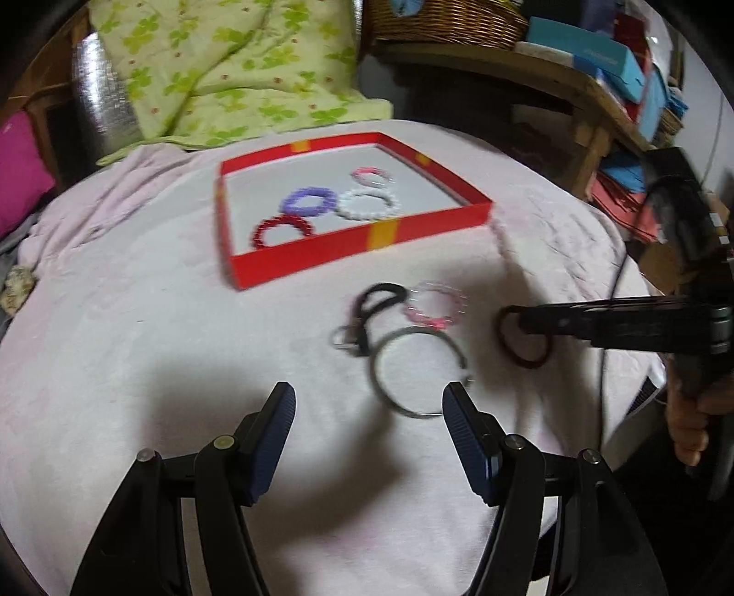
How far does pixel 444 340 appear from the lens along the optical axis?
0.187m

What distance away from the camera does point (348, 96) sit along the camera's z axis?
688 millimetres

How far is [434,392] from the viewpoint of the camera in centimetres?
16.5

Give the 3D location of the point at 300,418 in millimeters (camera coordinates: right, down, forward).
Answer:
(-38, 60, 153)

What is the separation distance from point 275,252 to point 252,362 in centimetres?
8.1

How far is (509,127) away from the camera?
0.676 meters

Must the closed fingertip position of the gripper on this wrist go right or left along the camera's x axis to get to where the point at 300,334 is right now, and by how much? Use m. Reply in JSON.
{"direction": "left", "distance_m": 0.045}

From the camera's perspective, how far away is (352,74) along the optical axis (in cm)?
67.8

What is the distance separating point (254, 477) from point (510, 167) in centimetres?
59.0

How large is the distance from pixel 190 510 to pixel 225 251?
22.5cm

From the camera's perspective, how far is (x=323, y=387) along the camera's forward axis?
0.166 metres

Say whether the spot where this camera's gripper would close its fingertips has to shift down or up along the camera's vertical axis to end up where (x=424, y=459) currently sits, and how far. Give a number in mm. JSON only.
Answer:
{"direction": "down", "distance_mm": 46}

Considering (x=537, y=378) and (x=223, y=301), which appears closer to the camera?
(x=537, y=378)

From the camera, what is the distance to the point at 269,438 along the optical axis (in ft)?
0.270

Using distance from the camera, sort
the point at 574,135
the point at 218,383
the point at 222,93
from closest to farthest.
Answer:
the point at 218,383, the point at 574,135, the point at 222,93

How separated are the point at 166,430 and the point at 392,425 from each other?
14.7 centimetres

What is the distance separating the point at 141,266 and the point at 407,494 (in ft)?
1.082

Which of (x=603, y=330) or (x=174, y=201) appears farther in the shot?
(x=174, y=201)

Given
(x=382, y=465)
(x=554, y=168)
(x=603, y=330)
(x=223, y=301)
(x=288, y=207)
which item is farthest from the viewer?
(x=554, y=168)

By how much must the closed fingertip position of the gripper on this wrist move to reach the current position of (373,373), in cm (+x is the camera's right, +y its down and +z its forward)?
(0.5, 0.1, 4.1)

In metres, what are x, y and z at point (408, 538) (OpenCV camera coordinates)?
(0.023, 0.119, 0.115)

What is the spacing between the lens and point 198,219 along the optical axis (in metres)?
0.284

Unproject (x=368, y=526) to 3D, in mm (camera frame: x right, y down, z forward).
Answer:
(1, 112, 119)

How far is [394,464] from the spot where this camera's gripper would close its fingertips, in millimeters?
51

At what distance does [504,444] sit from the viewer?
0.075 metres

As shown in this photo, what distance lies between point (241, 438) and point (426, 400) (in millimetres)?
114

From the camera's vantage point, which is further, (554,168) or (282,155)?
(554,168)
